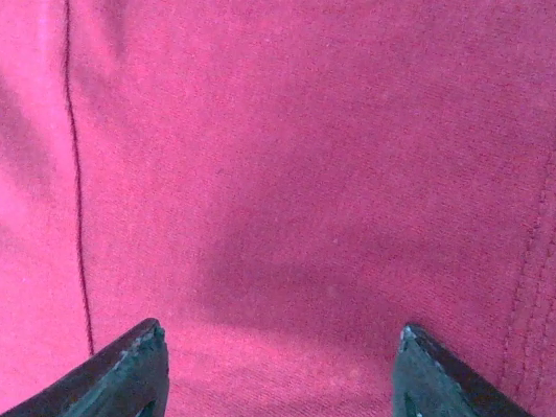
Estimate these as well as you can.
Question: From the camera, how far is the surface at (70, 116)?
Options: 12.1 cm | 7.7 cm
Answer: 12.1 cm

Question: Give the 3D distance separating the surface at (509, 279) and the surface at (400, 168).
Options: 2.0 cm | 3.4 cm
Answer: 3.4 cm

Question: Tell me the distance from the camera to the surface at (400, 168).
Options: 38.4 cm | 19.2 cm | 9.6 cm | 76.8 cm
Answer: 9.6 cm

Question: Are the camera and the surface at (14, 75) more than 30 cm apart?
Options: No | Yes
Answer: No

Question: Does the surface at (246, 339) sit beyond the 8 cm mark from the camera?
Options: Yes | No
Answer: Yes

